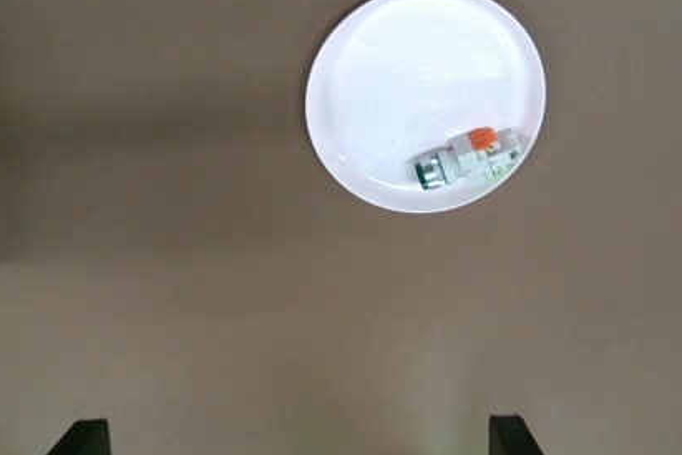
L/R of the white plate at <428, 63> w.r.t. gripper:
right
the white plate at <428, 63> distance to camera:
49.2 centimetres
the white plate at <428, 63> above/below tool axis (wrist cam):
up: 12.1 centimetres
